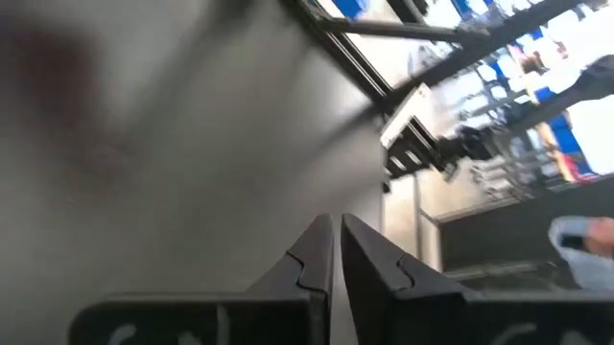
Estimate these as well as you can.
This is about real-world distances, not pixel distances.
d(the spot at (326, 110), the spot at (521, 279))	271.4 centimeters
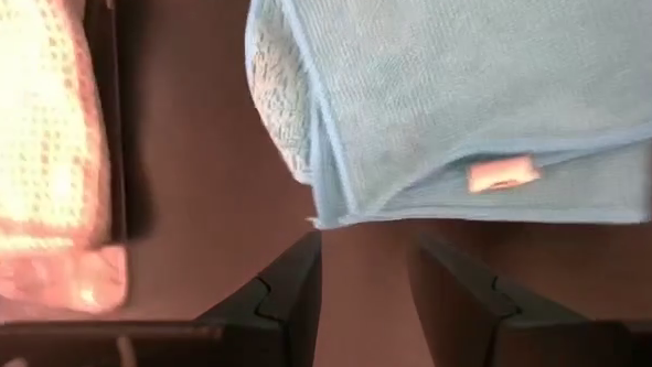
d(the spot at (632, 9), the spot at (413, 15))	7.8 centimeters
